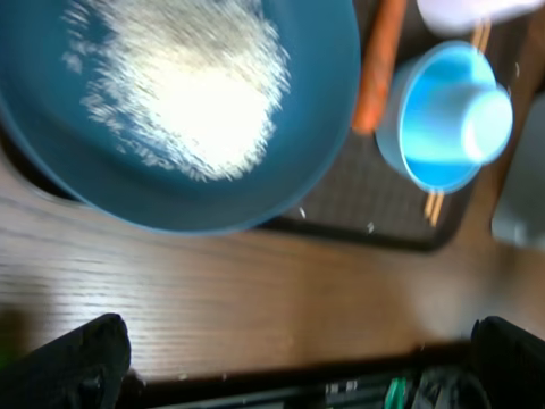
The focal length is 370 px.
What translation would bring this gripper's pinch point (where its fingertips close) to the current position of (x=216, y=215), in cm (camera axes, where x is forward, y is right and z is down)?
(15.0, -4.3, -2.7)

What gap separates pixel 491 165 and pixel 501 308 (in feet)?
0.722

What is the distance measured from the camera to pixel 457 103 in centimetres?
25.9

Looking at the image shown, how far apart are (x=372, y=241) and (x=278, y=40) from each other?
20.4 centimetres

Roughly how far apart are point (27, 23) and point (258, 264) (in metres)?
0.214

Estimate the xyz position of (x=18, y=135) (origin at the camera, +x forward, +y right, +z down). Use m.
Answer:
(0.181, -0.118, -0.032)

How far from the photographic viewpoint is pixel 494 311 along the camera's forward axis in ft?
1.604

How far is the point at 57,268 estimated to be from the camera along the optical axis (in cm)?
24.5

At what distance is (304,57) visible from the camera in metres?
0.258

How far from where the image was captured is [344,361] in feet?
1.252

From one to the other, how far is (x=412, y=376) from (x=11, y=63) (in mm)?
459

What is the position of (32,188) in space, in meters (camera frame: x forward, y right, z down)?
(0.229, -0.142, -0.010)

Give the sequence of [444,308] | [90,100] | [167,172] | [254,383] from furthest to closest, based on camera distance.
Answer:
1. [444,308]
2. [254,383]
3. [167,172]
4. [90,100]

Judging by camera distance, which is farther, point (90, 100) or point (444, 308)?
point (444, 308)

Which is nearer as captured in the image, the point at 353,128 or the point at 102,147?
the point at 102,147

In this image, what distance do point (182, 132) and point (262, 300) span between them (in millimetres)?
156

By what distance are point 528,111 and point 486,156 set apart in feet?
0.720

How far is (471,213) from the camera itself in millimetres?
415

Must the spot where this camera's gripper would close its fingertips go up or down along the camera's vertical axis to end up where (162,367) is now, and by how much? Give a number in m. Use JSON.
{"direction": "down", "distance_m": 0.094}

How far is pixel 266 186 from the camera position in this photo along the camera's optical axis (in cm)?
25.7

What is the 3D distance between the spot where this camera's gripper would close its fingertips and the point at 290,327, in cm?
25.7

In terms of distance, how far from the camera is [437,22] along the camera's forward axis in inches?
12.17

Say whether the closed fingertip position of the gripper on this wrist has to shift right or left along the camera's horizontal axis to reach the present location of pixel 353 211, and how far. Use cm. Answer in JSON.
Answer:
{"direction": "right", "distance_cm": 6.9}

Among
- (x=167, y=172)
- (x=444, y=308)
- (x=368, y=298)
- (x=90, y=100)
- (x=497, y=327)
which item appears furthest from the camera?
(x=444, y=308)

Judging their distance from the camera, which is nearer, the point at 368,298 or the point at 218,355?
the point at 218,355

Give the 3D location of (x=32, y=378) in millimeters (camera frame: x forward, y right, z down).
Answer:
(67, -42, 30)

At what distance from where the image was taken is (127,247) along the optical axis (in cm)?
26.1
